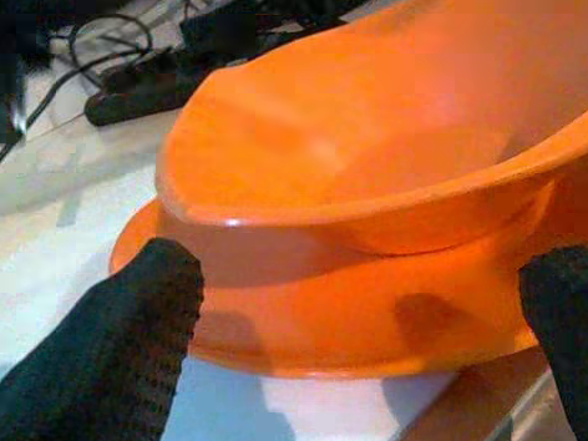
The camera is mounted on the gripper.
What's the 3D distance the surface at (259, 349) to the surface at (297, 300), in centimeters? Around 2.4 cm.
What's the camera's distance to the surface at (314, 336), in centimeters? It's roughly 16.6 cm from the lens.
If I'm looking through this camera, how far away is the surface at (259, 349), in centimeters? It's roughly 16.8 cm from the lens.
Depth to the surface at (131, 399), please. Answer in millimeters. The surface at (131, 399) sits about 71 mm away.
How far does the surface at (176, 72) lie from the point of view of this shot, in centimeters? It's roughly 50.7 cm from the lens.
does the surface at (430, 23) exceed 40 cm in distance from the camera no
